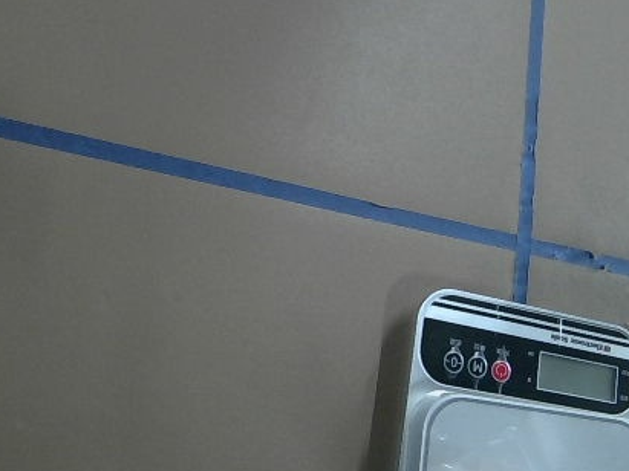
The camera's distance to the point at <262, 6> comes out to 0.39 meters.
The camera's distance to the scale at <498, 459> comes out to 0.36 meters.
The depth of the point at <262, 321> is 0.36 meters.
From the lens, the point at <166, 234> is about 0.35 meters away.
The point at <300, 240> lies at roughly 0.38 meters from the camera.
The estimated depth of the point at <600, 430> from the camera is 0.39 meters.
